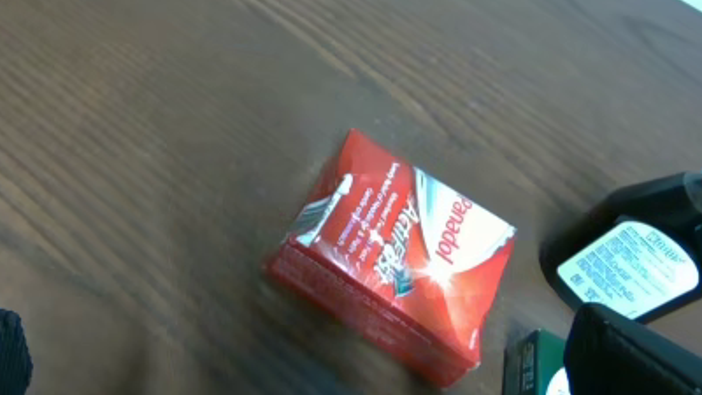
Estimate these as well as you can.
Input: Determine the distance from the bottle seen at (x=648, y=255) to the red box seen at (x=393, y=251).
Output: about 10.8 centimeters
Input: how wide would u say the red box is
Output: about 8.1 centimeters
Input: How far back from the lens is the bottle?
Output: about 23.1 centimeters
